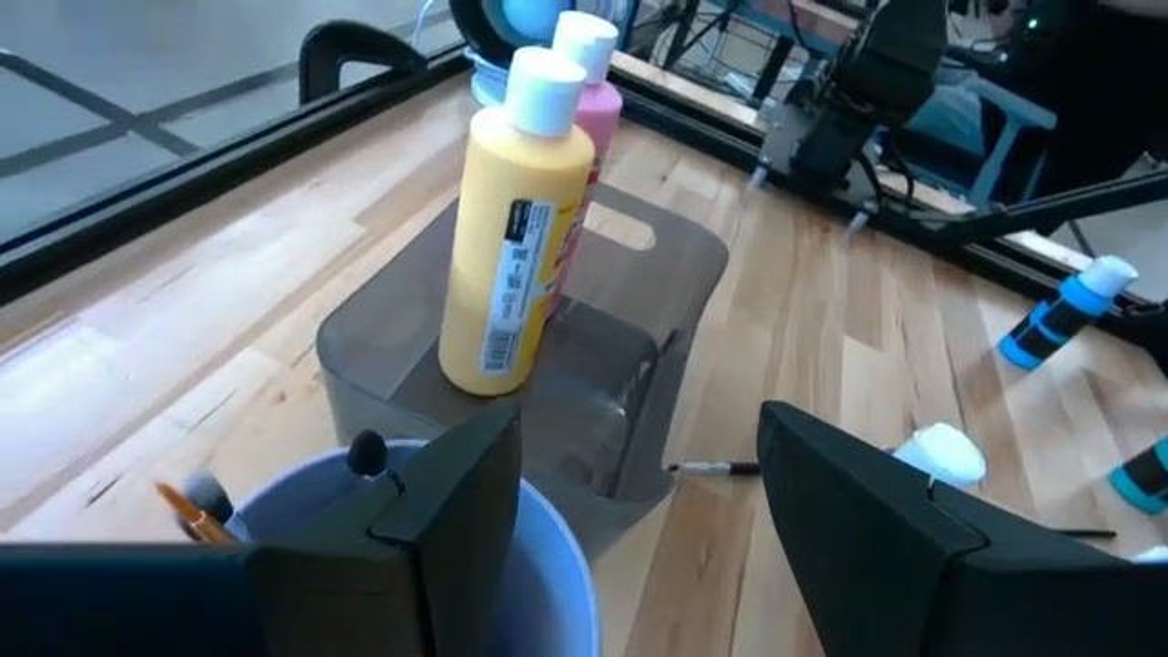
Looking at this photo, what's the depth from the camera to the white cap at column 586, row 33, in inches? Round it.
10 in
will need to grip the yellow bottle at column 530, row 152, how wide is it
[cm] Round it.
5 cm
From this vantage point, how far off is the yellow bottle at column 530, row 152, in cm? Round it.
22 cm
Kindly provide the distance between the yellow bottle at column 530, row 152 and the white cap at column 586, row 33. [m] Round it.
0.08 m
